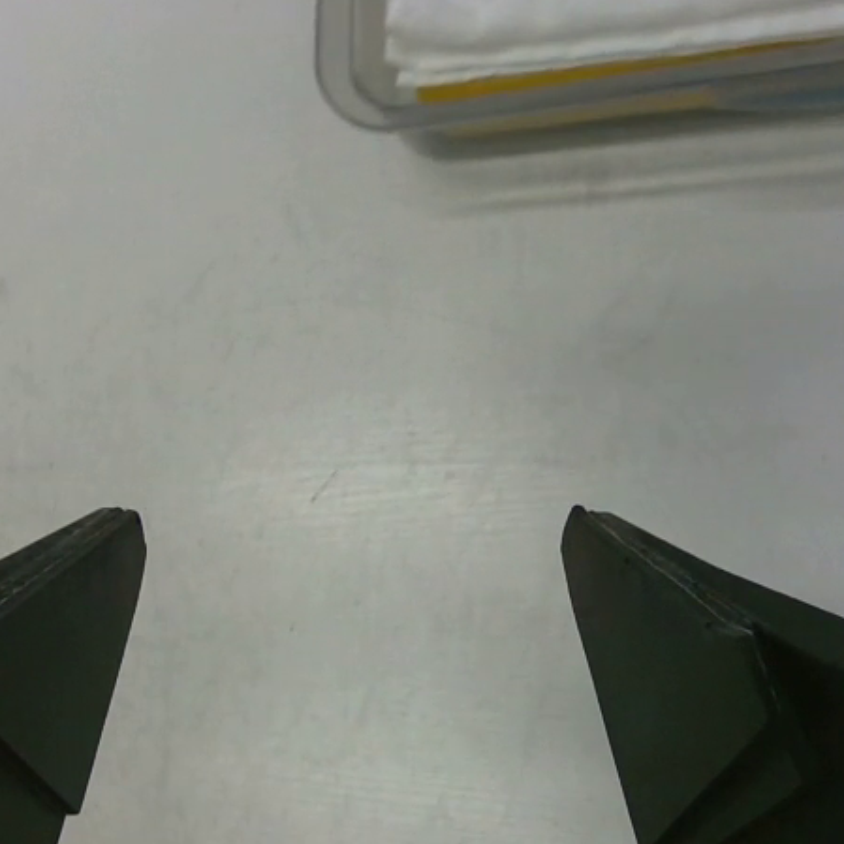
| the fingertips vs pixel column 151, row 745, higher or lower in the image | higher |
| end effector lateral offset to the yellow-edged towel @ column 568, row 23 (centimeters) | 10.0 to the right |
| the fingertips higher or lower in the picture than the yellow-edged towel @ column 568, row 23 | lower |
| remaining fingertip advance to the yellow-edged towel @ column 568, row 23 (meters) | 0.267 |
